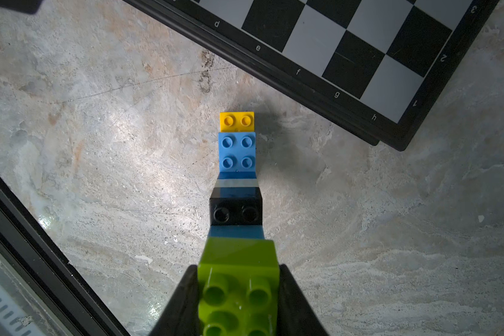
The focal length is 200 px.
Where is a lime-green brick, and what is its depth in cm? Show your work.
Position in the image: (238, 271)
Edge pixels: (199, 289), (277, 289)
Size in pixels = 277 − 199 = 78 px
True size ≈ 3.0 cm
Distance = focal length × true size ÷ size in pixels = 200 × 3.0 ÷ 78 = 7.7 cm
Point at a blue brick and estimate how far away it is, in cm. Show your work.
Position in the image: (238, 147)
Edge pixels: (218, 152), (255, 152)
Size in pixels = 255 − 218 = 37 px
True size ≈ 2.9 cm
Distance = focal length × true size ÷ size in pixels = 200 × 2.9 ÷ 37 = 15.7 cm
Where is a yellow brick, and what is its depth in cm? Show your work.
Position in the image: (233, 121)
Edge pixels: (220, 122), (254, 121)
Size in pixels = √((254 − 220)² + (122 − 121)²) = 34 px
True size ≈ 3.0 cm
Distance = focal length × true size ÷ size in pixels = 200 × 3.0 ÷ 34 = 17.6 cm
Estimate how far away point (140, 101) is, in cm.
22.2
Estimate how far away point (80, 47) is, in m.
0.211
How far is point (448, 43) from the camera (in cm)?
18.6
